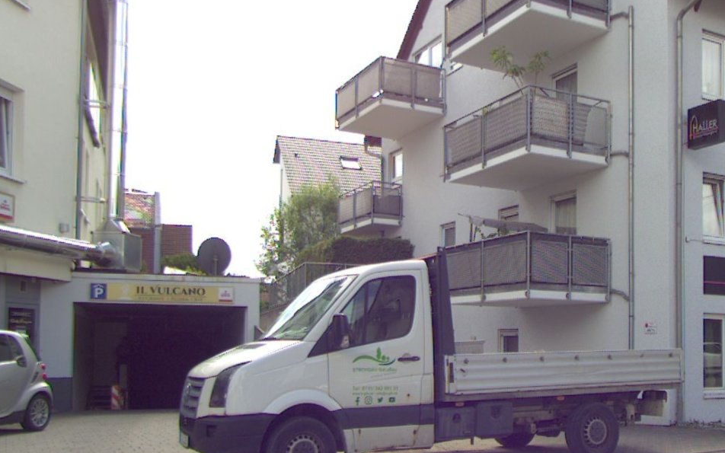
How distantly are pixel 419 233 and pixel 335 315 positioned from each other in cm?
1430

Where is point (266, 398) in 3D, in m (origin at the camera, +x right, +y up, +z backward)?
(-0.91, -1.59, -7.18)

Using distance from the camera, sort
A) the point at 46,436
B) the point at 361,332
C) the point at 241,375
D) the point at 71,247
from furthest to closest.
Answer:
the point at 71,247 → the point at 46,436 → the point at 361,332 → the point at 241,375

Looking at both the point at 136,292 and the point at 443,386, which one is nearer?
the point at 443,386

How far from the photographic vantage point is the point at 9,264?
1476 cm

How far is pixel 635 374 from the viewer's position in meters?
8.95

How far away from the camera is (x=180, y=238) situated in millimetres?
72409

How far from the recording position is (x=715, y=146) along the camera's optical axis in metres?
14.1

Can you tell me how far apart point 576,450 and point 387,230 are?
15.4m

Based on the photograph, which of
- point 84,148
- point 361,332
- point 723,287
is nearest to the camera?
point 361,332

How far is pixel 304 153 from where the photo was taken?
46.5m

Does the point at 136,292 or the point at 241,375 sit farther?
the point at 136,292

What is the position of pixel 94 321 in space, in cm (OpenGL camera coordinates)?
(-864, -301, -2496)

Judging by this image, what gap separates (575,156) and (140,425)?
30.3ft

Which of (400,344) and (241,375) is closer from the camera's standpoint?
(241,375)

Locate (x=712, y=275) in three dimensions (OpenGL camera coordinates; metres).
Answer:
(6.60, -0.87, -13.63)

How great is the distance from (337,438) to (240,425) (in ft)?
3.63

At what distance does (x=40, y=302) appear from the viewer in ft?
53.2

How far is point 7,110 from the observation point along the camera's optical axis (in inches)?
604

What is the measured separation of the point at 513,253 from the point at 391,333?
21.8 ft

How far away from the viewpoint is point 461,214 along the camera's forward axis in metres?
19.7

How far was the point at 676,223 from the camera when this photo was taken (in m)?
13.4

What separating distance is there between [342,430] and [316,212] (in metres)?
36.0
